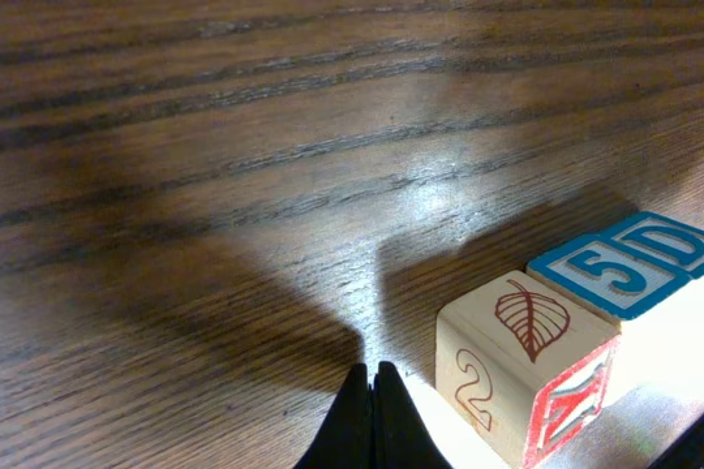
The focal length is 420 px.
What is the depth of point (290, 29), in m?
0.06
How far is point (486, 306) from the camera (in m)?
0.10
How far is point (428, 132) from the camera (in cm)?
8.0
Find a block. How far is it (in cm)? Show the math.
Position in the image: (524, 345)
Edge pixels: (464, 295), (587, 423)
Size in pixels = √((587 - 464)² + (423 - 295)²) = 178 px
Physical size ≈ 4.1 cm
Depth = focal length × physical size / size in pixels = 420 × 4.1 / 178 = 9.7 cm
